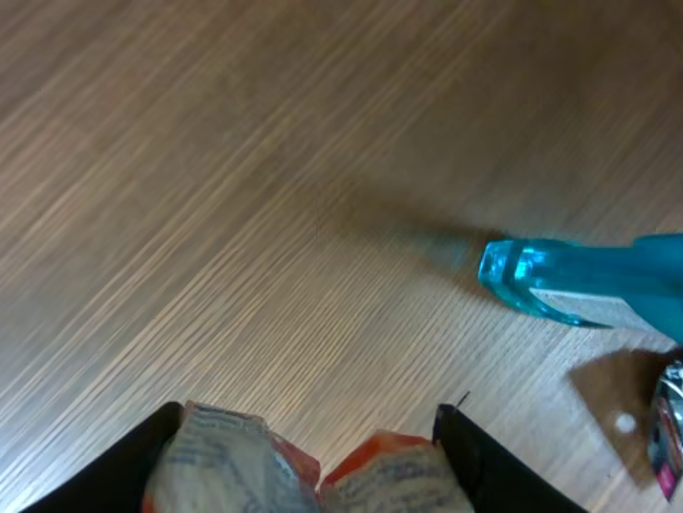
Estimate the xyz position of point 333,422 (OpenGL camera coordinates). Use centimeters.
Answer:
(-0.4, -8.7, -24.2)

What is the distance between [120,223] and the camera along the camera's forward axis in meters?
0.221

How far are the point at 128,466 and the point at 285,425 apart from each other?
18.2 cm

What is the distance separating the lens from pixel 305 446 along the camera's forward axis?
23.9cm

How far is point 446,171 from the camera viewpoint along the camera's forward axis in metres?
0.257

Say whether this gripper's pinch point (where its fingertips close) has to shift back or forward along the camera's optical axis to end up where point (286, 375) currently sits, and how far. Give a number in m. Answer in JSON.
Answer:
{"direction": "forward", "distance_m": 0.143}

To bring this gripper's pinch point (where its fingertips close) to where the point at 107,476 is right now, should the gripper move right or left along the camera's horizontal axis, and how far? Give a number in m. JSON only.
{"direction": "left", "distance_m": 0.025}

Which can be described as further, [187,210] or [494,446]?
[187,210]

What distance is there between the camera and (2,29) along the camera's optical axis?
0.690 ft

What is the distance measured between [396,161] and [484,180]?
5.2 centimetres

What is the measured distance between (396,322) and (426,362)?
0.028m

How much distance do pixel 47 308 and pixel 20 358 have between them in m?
0.027

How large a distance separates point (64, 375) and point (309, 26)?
216 millimetres

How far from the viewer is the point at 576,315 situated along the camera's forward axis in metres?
0.217

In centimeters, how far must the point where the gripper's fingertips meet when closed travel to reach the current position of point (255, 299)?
14.5

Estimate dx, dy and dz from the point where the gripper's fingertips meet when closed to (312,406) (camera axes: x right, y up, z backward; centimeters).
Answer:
(-0.9, -4.4, -14.5)

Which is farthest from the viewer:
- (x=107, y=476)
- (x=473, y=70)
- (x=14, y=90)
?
(x=473, y=70)

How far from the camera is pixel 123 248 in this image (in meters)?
0.221

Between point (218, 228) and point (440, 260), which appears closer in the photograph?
point (218, 228)

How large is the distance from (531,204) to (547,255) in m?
0.060

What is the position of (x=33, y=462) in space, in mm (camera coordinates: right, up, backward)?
(-149, -100, -212)

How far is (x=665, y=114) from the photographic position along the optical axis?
286 millimetres

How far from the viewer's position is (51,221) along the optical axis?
214mm

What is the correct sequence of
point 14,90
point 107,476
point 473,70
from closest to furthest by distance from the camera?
1. point 107,476
2. point 14,90
3. point 473,70

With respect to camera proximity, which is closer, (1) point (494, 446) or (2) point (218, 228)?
(1) point (494, 446)

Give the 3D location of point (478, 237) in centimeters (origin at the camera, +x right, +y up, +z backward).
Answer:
(7.5, 1.1, -26.1)

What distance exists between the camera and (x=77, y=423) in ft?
0.709
